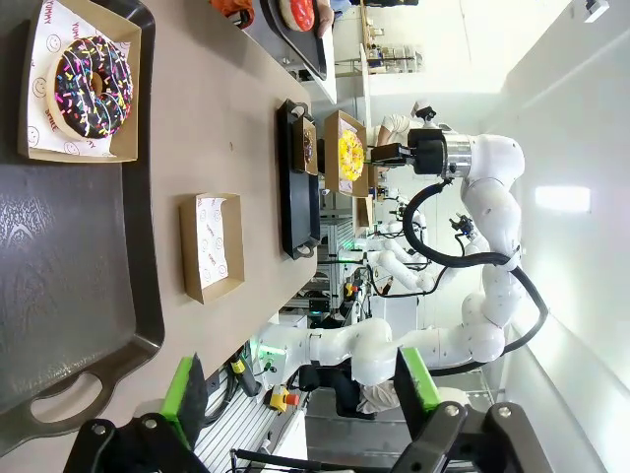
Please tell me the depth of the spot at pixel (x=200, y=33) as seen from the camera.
48.7 cm
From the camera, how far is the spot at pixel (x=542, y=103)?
278.5 cm
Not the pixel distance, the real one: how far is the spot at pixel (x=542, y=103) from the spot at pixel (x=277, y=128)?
325.9 cm
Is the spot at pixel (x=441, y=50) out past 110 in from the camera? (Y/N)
Y
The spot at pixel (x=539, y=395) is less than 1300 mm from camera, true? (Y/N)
N
